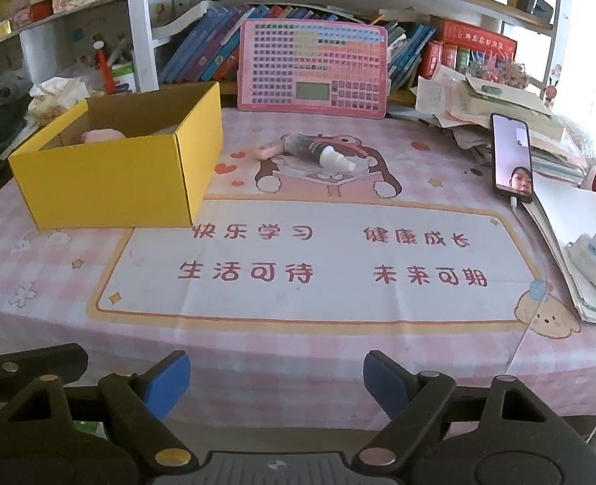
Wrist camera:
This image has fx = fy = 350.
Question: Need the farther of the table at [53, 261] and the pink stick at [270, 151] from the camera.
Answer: the pink stick

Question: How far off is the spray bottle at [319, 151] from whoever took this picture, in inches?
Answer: around 19.7 in

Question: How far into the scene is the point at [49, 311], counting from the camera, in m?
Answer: around 0.286 m

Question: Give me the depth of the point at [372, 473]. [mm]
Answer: around 51 mm

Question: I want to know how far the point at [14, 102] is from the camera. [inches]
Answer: around 22.5 in

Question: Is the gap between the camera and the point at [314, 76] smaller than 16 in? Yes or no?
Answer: no

